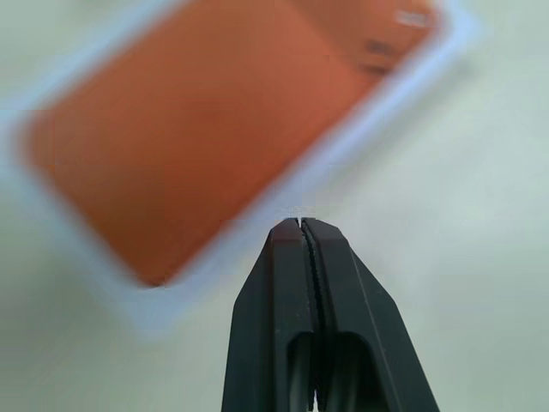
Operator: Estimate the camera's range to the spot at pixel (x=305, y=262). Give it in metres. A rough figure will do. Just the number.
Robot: 0.07
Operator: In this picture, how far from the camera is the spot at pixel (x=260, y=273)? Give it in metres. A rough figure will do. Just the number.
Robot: 0.07
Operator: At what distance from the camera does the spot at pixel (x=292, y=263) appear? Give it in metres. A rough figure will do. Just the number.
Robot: 0.07
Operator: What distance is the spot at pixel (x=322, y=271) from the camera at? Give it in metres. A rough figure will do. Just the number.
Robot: 0.07
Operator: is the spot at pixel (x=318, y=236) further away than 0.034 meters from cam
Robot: yes
